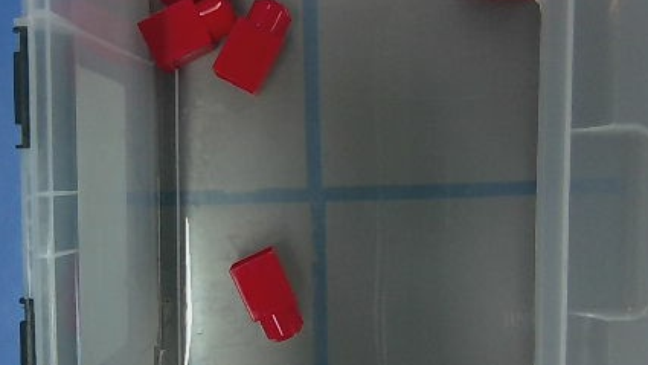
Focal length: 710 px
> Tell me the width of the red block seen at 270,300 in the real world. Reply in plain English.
Looks like 3.0 centimeters.
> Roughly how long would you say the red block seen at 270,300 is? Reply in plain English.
Probably 5.6 centimeters.
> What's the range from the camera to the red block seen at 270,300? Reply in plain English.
Depth: 44.2 centimeters.
